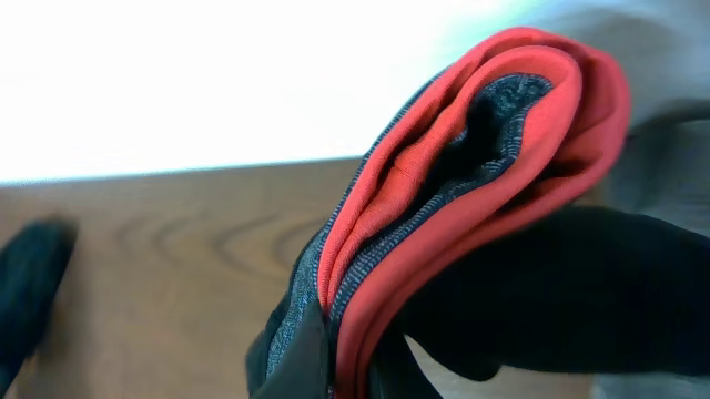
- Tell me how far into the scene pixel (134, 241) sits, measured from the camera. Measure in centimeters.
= 51.8
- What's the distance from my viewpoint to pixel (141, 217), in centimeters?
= 52.7
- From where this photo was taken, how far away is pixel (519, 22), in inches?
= 7.4
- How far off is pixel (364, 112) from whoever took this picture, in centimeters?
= 29.9
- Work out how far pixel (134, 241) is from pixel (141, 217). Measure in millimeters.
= 35
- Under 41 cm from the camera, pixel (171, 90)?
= Yes
